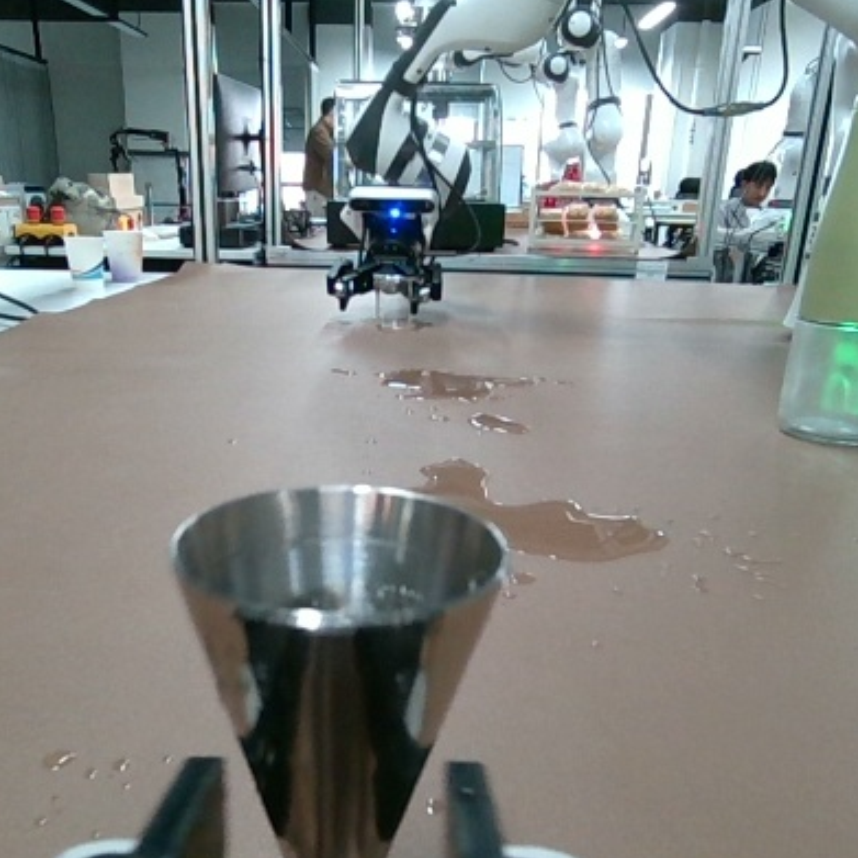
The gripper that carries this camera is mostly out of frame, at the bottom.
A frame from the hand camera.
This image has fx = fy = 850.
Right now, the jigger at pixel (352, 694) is 68 mm from the gripper tips.
